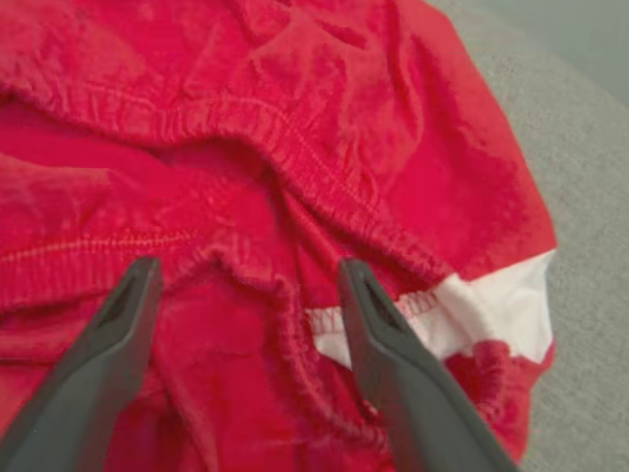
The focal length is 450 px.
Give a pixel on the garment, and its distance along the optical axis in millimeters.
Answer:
[162,162], 114 millimeters

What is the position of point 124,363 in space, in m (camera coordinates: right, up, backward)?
(-0.034, -0.023, -0.074)

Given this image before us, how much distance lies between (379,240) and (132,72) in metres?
0.08

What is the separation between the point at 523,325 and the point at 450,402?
7.5cm

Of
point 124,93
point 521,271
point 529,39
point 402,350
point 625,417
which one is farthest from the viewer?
point 529,39

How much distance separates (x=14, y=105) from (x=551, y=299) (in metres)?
0.18

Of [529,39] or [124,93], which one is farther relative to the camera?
[529,39]

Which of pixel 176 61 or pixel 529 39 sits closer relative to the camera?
pixel 176 61

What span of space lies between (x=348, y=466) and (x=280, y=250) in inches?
2.18

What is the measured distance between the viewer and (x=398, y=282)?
12.0cm

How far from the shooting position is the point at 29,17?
0.361ft

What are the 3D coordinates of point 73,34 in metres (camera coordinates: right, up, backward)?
(-0.066, 0.056, -0.113)

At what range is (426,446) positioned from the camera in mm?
67

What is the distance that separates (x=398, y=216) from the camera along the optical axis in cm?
13.2

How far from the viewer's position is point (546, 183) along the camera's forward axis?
19.8 cm

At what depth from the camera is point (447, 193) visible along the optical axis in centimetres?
14.2

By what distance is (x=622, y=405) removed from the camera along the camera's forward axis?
0.529 feet

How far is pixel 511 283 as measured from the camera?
135 millimetres
